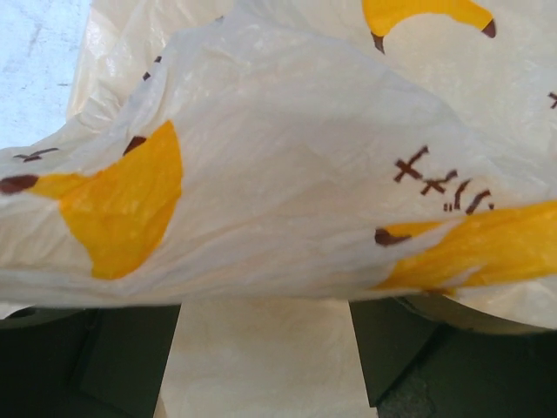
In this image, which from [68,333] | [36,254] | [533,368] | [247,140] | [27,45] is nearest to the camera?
[533,368]

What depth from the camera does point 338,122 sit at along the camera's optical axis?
184 mm

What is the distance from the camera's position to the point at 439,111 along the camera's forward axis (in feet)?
0.641

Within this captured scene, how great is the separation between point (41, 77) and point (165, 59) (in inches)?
3.02

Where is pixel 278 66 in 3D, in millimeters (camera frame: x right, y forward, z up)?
(1, 181, 78)

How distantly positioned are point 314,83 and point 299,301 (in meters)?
0.132

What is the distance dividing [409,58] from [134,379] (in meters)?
0.208

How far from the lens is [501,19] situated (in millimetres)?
202

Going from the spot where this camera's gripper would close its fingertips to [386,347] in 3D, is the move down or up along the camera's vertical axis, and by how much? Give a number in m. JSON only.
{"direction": "down", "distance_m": 0.019}

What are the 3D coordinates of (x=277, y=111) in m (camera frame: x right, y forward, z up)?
(0.000, 0.178, 0.053)

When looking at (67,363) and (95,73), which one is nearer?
(67,363)

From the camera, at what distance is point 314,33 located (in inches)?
7.48

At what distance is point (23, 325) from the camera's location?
5.9 cm

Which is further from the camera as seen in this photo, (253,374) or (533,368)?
(253,374)

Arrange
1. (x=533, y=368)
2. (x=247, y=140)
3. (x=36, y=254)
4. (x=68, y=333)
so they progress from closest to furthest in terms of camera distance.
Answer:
(x=533, y=368), (x=68, y=333), (x=36, y=254), (x=247, y=140)

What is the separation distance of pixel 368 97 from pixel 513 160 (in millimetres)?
95

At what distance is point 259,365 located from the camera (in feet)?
0.731

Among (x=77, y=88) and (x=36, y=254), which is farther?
(x=77, y=88)

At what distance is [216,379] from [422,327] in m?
0.187

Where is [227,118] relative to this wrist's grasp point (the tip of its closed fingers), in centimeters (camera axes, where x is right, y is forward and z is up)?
(-2.0, 2.4, 6.5)

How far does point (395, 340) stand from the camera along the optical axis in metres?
0.086

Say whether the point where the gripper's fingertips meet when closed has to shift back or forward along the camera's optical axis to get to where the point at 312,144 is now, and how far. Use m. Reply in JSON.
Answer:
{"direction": "forward", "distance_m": 0.031}

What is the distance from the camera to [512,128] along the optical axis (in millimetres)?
206

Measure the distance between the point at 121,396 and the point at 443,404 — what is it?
78mm

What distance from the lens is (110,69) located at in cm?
19.9

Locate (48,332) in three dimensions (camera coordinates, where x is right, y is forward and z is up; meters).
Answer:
(-0.041, 0.061, -0.021)

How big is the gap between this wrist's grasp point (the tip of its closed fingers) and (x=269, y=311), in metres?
0.084
